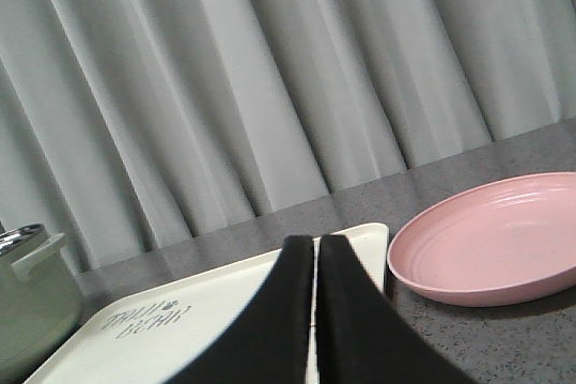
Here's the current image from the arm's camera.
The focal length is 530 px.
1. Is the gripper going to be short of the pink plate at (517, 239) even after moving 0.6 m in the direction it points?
No.
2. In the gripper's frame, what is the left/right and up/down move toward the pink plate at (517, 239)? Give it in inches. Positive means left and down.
(-6.8, 6.7)
